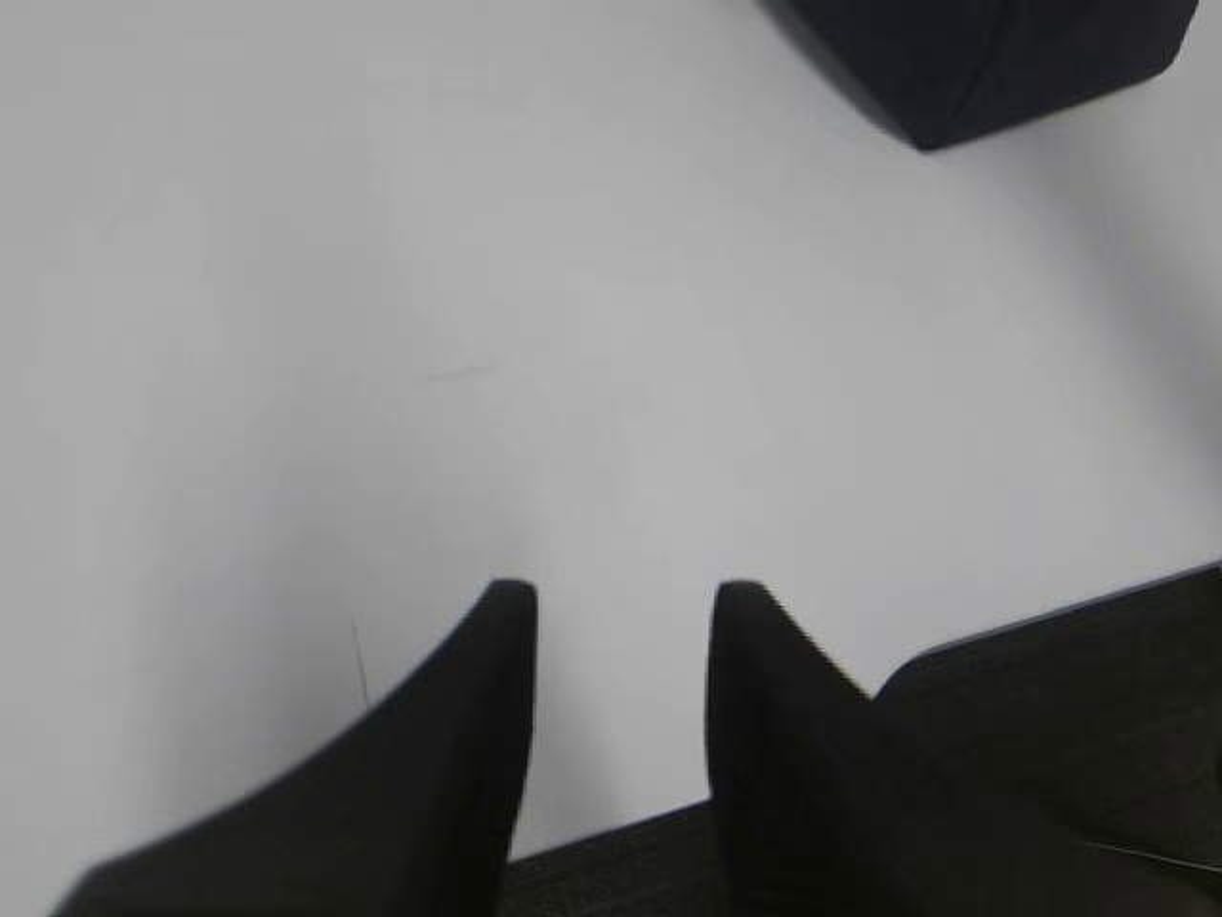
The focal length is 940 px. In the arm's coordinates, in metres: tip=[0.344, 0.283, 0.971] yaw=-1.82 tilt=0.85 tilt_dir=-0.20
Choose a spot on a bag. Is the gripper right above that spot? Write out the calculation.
Bag: pixel (993, 58)
Where the gripper would land: (655, 825)
Error right in the image ≈ 0.145 m
Error up in the image ≈ 0.297 m
Image right, in the arm's axes = (cos(yaw), sin(yaw)) = (cos(-1.82), sin(-1.82)) = (-0.247, -0.969)
Image up, in the arm's axes = (-sin(yaw), cos(yaw)) = (0.969, -0.247)
Move = error right * image right + error up * image up = 0.145 * (-0.247, -0.969) + 0.297 * (0.969, -0.247) = (0.252, -0.214) m
Goal = tip + move = (0.344, 0.283) + (0.252, -0.214) = (0.596, 0.069) m
Length of the move = sqrt(0.252^2 + (-0.214)^2) = 0.331 m
Lined up (within 0.02 m)? 0.331 >= 0.02, so no
